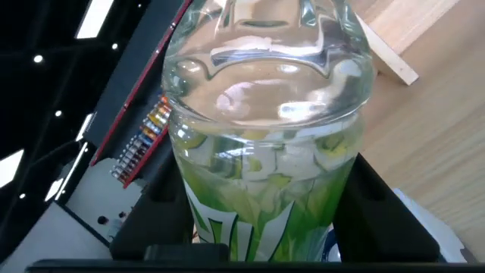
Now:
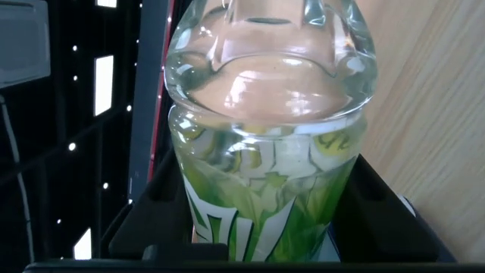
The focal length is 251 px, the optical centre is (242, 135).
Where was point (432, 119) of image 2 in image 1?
out of view
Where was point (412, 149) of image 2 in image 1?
[471, 181]
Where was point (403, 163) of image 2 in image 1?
[455, 190]
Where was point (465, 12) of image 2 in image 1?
out of view
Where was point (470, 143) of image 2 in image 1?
out of view
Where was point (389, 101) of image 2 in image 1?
[450, 136]
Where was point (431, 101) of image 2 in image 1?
out of view
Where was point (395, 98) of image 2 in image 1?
[460, 136]
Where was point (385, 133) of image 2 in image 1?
[438, 161]
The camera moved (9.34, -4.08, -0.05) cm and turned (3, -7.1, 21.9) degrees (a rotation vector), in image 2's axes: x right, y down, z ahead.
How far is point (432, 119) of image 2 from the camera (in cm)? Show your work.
Same point in image 1: out of view, so can't triangulate
Estimated depth: about 17.4 cm
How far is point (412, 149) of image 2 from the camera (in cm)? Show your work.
Same point in image 1: (471, 181)
Lens distortion: small
With the camera's turn undone = (471, 181) rotated by (-3, 7.1, -21.9) degrees = (539, 94)
Parallax in x = 539 - 412 = 127 px
Pixels from centre = 539 - 242 = 297 px
Depth = (focal length * move right - pixels from centre * move ahead) / parallax = (251 * 9.34 - 297 * (-0.05)) / 127 = (2344.34 - (-14.85)) / 127 = 2359.19 / 127 = 18.6 cm
